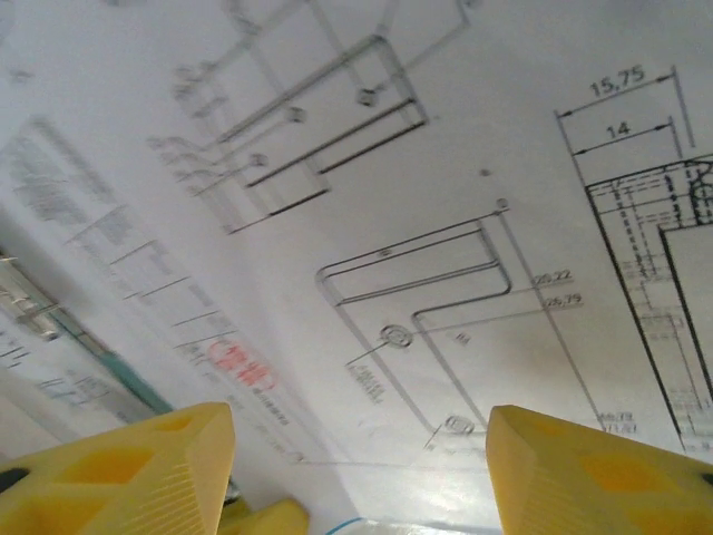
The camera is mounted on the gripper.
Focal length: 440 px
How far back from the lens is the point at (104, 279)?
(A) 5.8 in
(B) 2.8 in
A
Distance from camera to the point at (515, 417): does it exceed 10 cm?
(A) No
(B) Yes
A
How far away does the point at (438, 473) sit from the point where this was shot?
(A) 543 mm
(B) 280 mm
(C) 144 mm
C
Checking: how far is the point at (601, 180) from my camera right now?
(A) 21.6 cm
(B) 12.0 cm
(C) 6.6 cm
C
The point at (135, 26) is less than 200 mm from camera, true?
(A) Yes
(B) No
A
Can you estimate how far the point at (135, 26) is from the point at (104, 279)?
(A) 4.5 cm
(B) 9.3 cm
B
